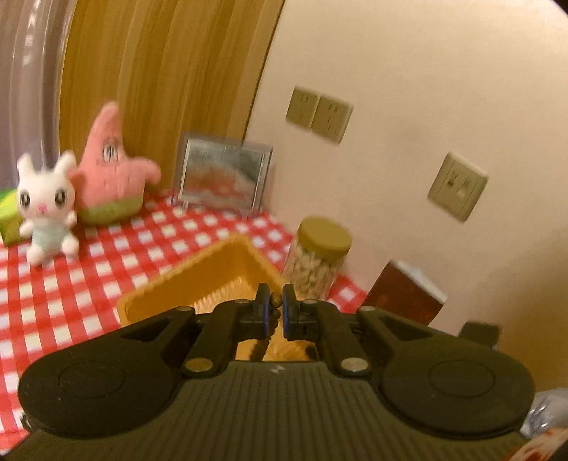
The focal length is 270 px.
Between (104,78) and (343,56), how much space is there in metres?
0.487

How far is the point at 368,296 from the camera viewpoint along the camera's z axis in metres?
0.369

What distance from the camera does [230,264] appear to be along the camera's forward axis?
38.3 centimetres

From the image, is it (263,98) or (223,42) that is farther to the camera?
(263,98)

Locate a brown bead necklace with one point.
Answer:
(274, 300)

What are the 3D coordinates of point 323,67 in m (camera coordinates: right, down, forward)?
(0.101, -0.340, 0.494)

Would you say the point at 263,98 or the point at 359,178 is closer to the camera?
the point at 359,178

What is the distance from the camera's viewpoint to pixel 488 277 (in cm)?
33.2

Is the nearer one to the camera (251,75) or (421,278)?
(421,278)

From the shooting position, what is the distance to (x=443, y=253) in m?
0.393

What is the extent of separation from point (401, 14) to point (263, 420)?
0.573 metres

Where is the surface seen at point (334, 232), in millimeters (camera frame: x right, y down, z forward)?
(94, 12, 429)

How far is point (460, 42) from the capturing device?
279 mm

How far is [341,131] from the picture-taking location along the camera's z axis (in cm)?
50.0

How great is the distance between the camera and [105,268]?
387 mm

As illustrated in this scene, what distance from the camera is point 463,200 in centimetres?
35.1

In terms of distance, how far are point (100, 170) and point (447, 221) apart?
0.622m

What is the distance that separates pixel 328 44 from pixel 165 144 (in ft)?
1.435
